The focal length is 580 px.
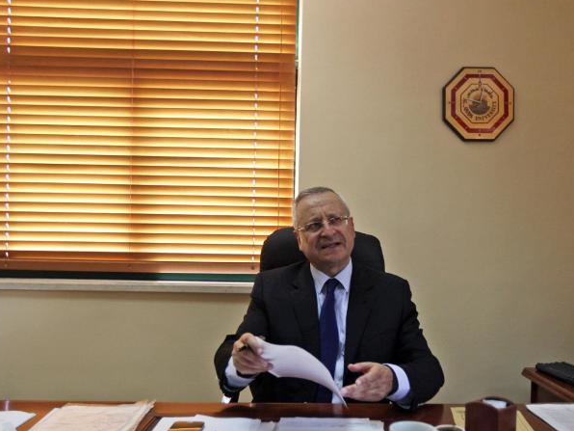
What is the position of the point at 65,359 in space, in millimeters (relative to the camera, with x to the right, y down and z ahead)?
(-1022, 672, 2806)

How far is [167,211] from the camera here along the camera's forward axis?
2941 millimetres

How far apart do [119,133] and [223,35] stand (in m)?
0.69

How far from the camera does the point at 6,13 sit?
9.93 ft

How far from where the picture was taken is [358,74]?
9.03 feet

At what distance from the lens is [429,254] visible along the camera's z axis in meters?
2.72

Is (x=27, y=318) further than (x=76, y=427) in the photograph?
Yes

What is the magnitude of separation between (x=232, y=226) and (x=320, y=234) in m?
1.16

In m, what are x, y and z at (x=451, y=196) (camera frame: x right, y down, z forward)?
(0.78, -0.09, 2.71)

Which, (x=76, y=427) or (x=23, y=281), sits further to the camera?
(x=23, y=281)

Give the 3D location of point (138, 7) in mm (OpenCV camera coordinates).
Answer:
(-702, -993, 2989)

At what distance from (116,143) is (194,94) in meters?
0.44

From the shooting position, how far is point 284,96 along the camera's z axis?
9.63 feet

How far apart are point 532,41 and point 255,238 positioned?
5.36ft

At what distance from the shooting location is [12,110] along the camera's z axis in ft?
9.88

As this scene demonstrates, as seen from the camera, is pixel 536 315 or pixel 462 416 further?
pixel 536 315

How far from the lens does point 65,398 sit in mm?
2794

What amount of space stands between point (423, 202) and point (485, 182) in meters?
0.32

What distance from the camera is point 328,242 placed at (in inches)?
71.8

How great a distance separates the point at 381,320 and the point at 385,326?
2 centimetres

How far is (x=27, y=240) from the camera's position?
2977 mm
